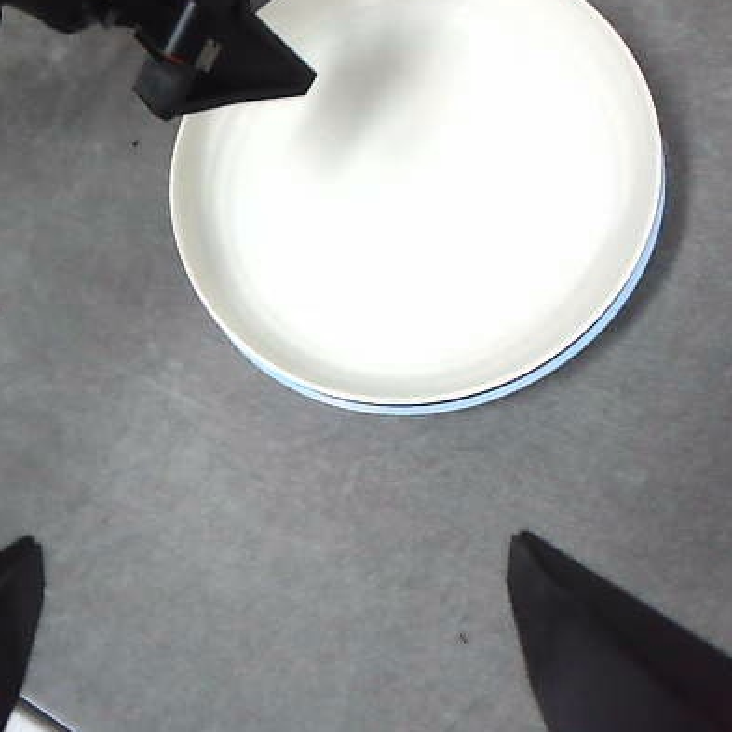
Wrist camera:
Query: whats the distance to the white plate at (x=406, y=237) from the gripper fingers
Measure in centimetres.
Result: approx. 27.3cm
